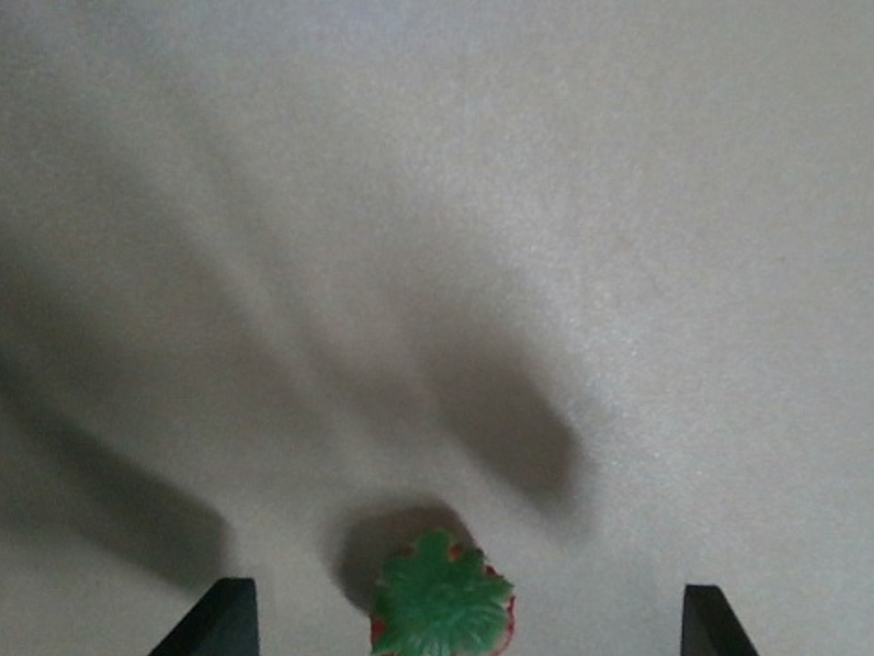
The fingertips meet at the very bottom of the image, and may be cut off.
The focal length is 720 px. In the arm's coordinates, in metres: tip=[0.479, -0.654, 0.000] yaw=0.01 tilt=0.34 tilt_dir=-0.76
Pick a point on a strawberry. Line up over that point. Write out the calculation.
Strawberry: pixel (442, 619)
Spot straight below the gripper: (471, 625)
Error right in the picture ≈ -0.009 m
Error up in the picture ≈ 0.014 m
Picture right, in the arm's axes = (cos(yaw), sin(yaw)) = (cos(0.01), sin(0.01)) = (1.000, 0.010)
Picture up, in the arm's axes = (-sin(yaw), cos(yaw)) = (-0.010, 1.000)
Move = error right * picture right + error up * picture up = -0.009 * (1.000, 0.010) + 0.014 * (-0.010, 1.000) = (-0.009, 0.014) m
Goal = tip + move = (0.479, -0.654) + (-0.009, 0.014) = (0.470, -0.640) m
Length of the move = sqrt((-0.009)^2 + 0.014^2) = 0.017 m
Lined up already (within 0.02 m)? 0.017 < 0.02, so yes
